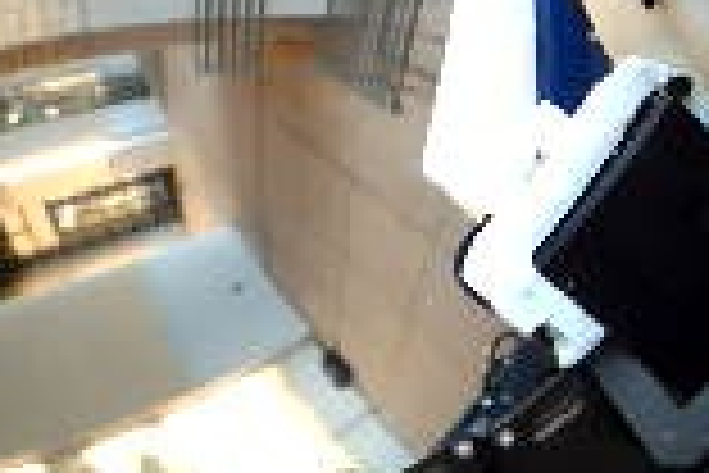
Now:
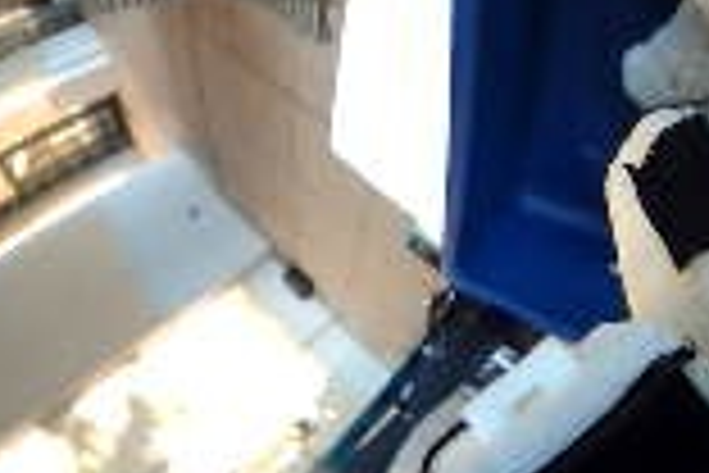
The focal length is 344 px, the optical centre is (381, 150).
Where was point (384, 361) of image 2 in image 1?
[419, 458]
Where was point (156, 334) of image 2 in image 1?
[182, 401]
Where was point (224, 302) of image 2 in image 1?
[258, 380]
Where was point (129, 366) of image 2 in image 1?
[149, 427]
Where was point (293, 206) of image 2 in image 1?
[339, 288]
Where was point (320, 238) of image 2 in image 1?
[365, 322]
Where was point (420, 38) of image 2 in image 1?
[503, 72]
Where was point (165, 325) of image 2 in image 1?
[193, 393]
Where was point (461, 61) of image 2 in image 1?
[543, 53]
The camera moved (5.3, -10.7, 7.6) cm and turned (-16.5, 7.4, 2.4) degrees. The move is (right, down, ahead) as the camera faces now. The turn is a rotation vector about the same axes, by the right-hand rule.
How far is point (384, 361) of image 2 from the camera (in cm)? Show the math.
Same point in image 1: (419, 458)
Lens distortion: too large to triangulate
Depth ≈ 280.5 cm
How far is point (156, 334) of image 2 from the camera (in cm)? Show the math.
Same point in image 1: (182, 401)
Lens distortion: too large to triangulate
Depth ≈ 249.1 cm
